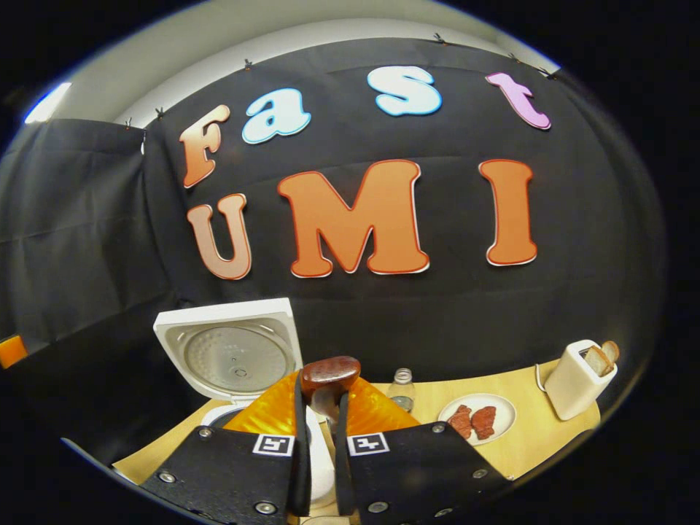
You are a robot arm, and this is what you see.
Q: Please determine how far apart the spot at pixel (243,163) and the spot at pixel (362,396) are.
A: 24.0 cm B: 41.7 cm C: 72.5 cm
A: C
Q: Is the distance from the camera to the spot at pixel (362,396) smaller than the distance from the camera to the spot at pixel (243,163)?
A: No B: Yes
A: B
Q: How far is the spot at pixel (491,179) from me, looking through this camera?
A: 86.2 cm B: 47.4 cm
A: B
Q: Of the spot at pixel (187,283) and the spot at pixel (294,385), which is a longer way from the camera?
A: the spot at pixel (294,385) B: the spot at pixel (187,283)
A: B
